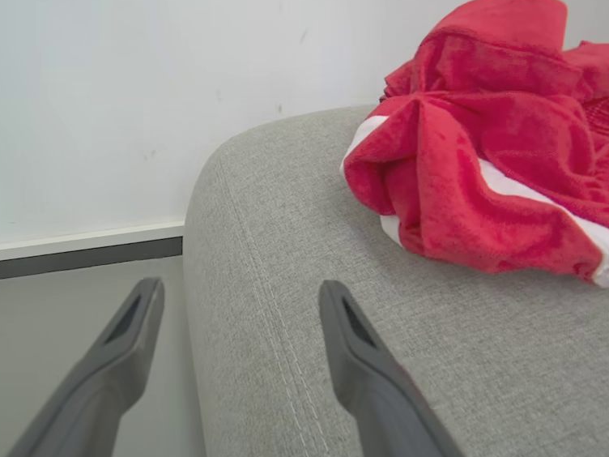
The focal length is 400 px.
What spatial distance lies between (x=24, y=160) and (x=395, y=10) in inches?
21.90

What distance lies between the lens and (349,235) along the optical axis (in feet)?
0.71

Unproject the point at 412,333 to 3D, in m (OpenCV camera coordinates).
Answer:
(0.044, 0.043, 0.168)

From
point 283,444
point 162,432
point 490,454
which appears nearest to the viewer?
point 490,454

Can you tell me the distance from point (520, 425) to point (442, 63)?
0.16 meters

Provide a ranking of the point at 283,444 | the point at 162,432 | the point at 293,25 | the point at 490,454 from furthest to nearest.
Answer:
1. the point at 293,25
2. the point at 162,432
3. the point at 283,444
4. the point at 490,454

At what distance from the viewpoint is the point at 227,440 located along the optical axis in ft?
0.60

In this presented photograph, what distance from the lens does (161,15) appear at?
1.599 feet

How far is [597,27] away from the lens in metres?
0.70

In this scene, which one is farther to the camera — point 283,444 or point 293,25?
point 293,25

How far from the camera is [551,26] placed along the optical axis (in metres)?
0.18

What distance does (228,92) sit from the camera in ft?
1.87

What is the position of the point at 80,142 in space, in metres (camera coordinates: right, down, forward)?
(-0.318, -0.124, 0.534)

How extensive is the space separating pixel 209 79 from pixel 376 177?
432mm

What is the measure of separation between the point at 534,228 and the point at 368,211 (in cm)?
8.4

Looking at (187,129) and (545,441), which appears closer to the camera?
(545,441)

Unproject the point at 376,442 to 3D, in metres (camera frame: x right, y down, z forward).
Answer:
(0.013, 0.039, 0.071)

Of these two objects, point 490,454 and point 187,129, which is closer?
point 490,454

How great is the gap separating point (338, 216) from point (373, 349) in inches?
5.84

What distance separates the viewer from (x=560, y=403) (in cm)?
14.2

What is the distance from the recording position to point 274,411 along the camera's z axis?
0.17 m

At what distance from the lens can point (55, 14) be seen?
17.50 inches

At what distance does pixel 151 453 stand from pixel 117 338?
0.43m
